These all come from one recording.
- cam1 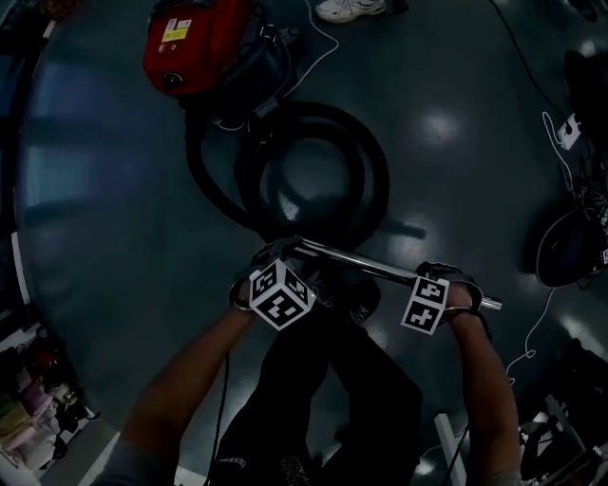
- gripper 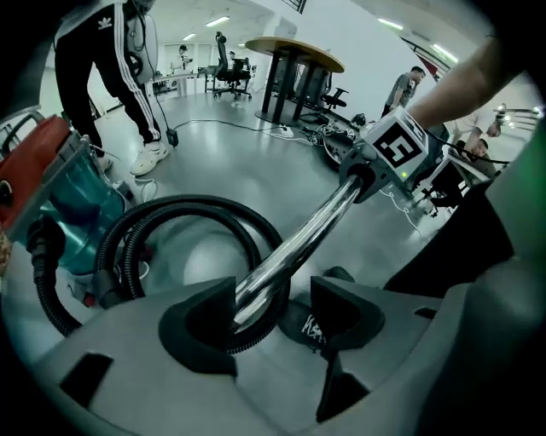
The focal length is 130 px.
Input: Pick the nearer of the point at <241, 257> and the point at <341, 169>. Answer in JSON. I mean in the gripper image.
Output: {"value": "point at <341, 169>"}
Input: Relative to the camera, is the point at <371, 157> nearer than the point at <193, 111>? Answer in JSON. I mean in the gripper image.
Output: {"value": true}
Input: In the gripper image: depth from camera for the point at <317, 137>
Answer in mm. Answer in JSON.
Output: {"value_mm": 1013}
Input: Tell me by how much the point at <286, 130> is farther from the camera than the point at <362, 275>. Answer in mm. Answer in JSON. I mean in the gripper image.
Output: {"value_mm": 573}
